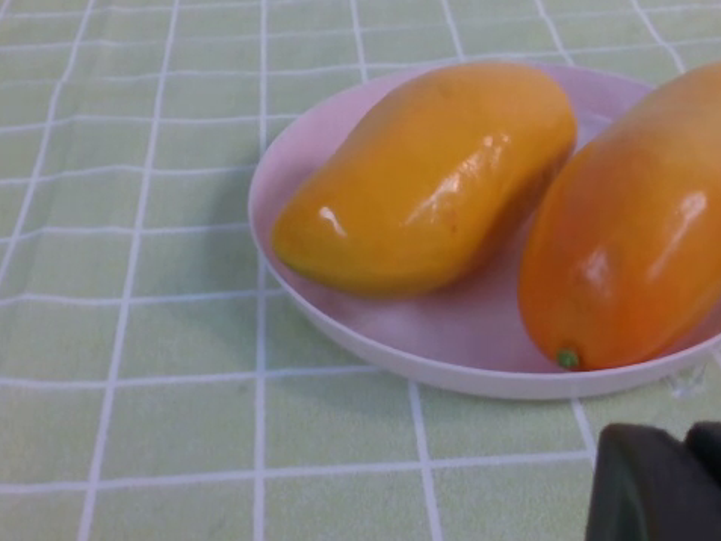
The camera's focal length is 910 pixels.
<question>How far from the camera would you say pixel (680, 82) is? Use centimeters. Tell me briefly.</question>
<answer>The camera is separated from pixel (680, 82) by 30.3 centimeters.</answer>
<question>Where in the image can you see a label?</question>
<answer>No label in view, so I can't say.</answer>
